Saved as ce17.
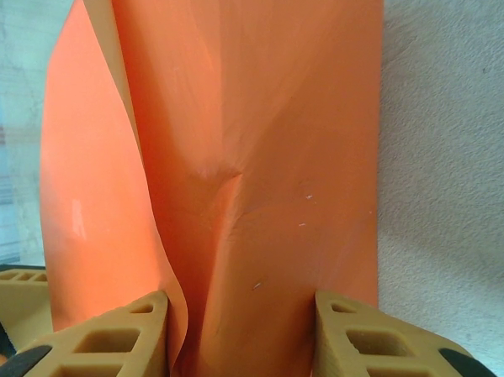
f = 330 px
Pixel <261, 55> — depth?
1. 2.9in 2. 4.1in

1.

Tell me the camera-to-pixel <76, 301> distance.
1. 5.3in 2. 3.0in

1.

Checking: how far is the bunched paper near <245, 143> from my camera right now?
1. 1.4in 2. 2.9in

2.

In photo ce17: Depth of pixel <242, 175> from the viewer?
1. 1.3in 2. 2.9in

2.

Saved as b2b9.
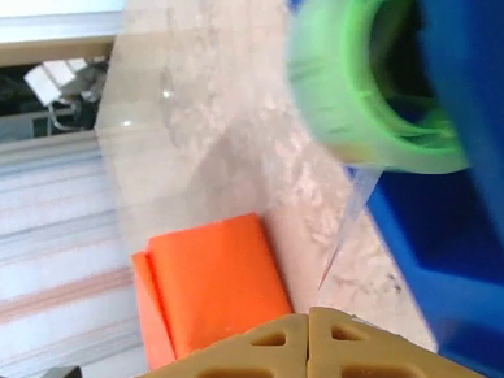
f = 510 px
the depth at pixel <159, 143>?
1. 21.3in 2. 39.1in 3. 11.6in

1.

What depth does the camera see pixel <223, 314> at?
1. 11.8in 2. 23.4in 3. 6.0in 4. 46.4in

1.

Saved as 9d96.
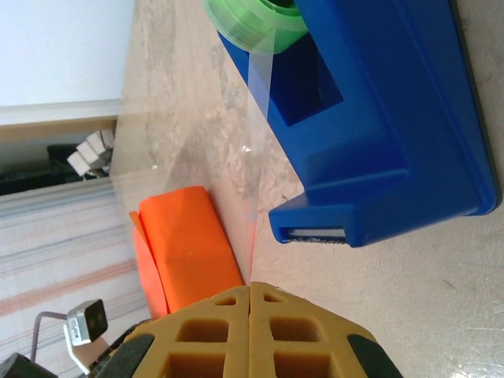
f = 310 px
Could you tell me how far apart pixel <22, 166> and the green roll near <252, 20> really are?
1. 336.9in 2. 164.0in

2.

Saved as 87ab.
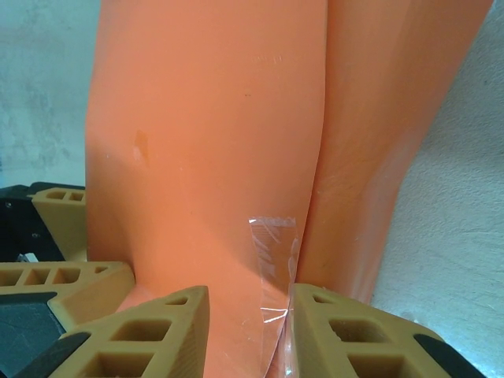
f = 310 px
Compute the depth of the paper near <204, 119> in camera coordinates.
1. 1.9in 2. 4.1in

2.

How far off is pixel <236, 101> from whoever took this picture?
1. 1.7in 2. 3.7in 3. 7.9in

2.

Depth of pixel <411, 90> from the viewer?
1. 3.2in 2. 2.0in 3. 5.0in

1.

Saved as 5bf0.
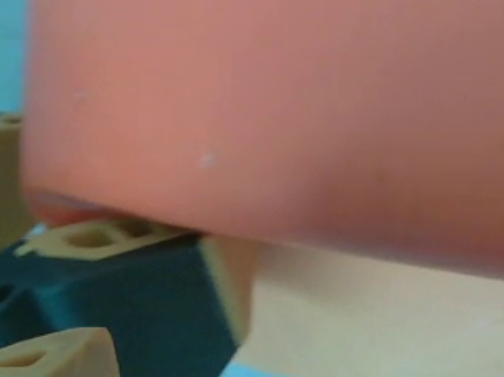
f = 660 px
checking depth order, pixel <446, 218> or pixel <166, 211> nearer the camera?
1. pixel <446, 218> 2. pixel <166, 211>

1.

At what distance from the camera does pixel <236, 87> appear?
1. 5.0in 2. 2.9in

1.

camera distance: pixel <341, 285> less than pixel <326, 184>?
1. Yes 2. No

2.

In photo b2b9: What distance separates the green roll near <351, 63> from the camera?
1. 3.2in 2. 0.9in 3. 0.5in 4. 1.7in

1.

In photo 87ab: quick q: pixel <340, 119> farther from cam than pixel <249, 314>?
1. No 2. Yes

1.

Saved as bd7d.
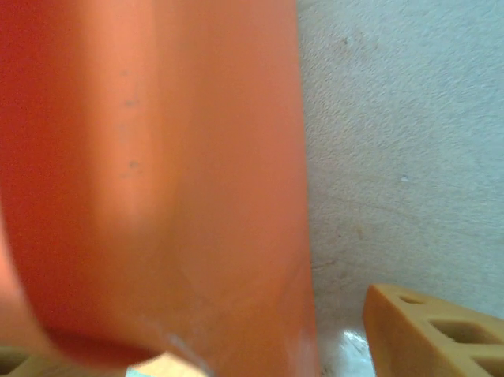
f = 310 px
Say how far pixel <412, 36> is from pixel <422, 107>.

0.8in

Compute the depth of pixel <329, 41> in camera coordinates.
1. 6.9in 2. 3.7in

2.

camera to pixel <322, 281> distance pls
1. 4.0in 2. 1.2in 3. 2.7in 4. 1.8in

1.

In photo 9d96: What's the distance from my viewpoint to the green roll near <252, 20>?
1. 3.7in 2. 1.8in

1.

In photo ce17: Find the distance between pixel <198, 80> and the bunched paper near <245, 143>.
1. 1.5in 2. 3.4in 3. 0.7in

3.

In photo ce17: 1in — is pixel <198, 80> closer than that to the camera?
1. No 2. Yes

1.

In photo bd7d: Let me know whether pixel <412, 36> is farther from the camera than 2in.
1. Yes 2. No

1.

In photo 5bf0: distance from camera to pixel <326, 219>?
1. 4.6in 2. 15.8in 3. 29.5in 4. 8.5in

1.

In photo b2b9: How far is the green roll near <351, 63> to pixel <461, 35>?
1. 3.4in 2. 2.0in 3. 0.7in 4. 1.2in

3.

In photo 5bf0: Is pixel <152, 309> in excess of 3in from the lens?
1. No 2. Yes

2.

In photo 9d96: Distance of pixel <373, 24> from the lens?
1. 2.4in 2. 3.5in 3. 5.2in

2.

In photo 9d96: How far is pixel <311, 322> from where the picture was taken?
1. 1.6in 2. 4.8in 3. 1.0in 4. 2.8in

4.

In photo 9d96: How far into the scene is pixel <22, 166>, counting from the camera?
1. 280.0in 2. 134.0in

2.

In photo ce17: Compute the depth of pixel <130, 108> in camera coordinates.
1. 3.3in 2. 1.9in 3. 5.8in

1.

